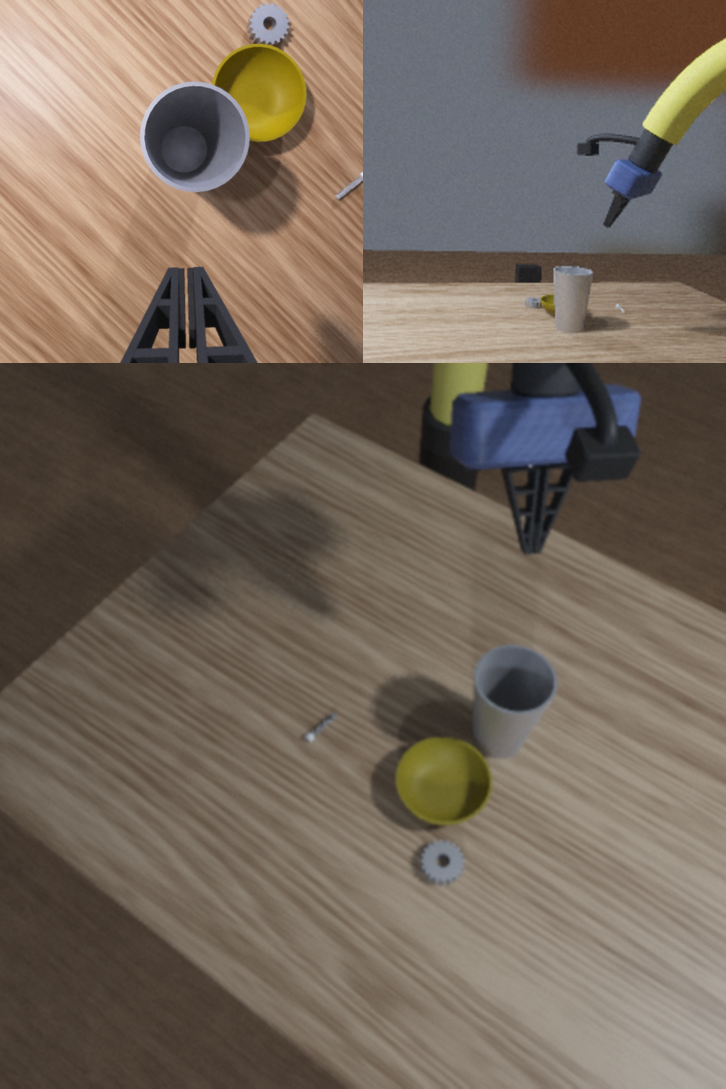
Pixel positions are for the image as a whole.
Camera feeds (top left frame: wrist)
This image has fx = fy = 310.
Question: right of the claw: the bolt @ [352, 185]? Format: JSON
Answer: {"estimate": true}

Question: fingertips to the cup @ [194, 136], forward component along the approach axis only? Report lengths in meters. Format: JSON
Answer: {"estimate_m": 0.219}

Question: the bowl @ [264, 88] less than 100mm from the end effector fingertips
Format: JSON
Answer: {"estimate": false}

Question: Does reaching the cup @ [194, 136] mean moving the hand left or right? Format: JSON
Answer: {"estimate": "right"}

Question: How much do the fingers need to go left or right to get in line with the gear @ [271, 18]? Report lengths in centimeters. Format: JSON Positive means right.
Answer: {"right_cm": 9.4}

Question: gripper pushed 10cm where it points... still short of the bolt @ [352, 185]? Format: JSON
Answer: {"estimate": true}

